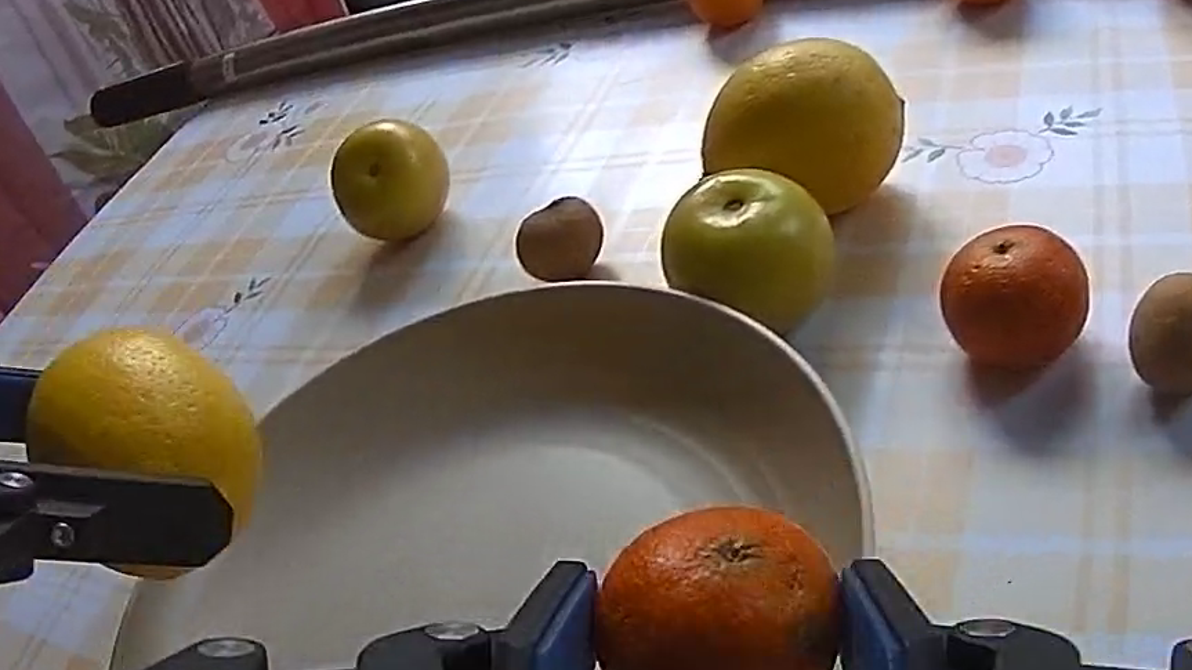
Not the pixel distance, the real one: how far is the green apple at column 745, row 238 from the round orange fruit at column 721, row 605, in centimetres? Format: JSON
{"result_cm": 15.8}
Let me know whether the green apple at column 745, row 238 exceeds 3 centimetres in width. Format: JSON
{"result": true}
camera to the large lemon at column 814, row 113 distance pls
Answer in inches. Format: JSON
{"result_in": 11.2}
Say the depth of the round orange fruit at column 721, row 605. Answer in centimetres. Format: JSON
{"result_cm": 11.3}
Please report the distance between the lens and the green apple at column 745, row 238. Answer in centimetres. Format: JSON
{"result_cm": 26.1}
